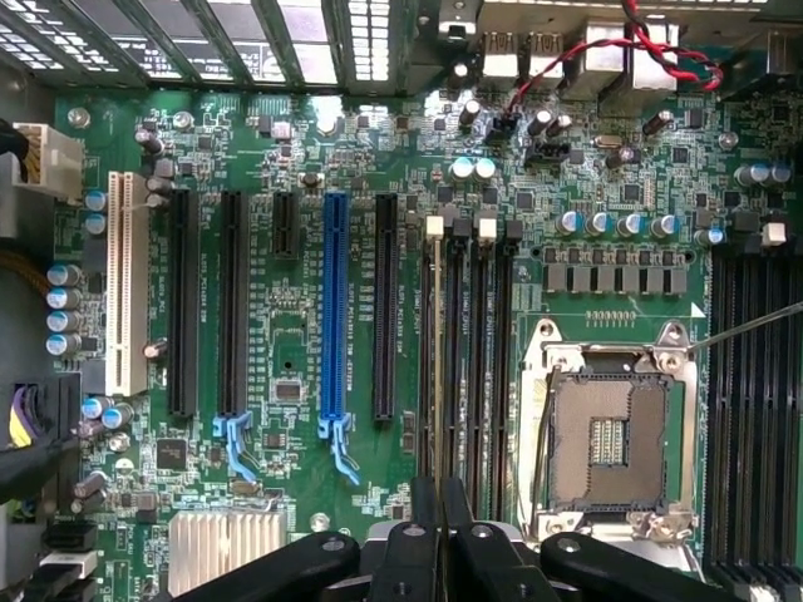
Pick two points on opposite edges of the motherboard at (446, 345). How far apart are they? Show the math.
Physical size ≈ 26.4 cm
Edges: (48, 347), (688, 344)
Apparent size = √((688 - 48)² + (347 - 344)²) = 640 px
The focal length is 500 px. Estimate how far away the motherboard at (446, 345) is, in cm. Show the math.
Distance = focal length · physical size / apparent size = 500 · 26.4 / 640 = 20.6 cm
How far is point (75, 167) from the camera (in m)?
0.19
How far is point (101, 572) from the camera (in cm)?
20.3
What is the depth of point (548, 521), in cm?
20.6
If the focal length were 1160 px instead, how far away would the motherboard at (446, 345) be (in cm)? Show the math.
Distance = focal length · physical size / apparent size = 1160 · 26.4 / 640 = 47.9 cm
